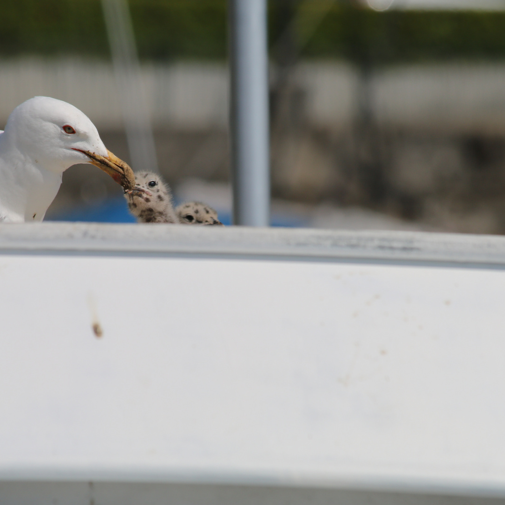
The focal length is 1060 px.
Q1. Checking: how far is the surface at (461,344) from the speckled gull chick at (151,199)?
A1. Approx. 43.9 cm

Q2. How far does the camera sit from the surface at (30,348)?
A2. Approx. 63.6 cm

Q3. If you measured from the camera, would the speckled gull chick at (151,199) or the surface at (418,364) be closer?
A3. The surface at (418,364)

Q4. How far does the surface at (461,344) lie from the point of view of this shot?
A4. Approx. 64.2 cm

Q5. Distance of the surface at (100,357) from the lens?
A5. Approx. 63.6 cm

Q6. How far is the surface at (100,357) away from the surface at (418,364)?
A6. Approx. 19.2 cm

